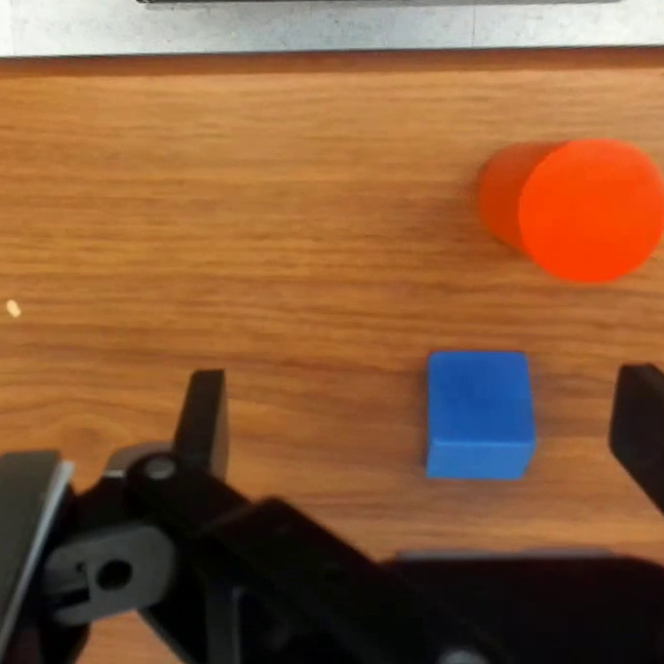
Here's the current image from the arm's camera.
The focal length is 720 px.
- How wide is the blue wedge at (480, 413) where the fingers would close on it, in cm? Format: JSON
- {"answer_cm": 3.0}
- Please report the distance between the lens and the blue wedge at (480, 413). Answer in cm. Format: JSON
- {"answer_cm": 20.5}
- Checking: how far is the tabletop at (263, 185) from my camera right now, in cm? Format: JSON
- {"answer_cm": 21.6}
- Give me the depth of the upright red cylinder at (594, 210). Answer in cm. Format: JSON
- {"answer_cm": 14.7}
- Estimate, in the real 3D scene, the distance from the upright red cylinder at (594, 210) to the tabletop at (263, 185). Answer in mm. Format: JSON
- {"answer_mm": 101}
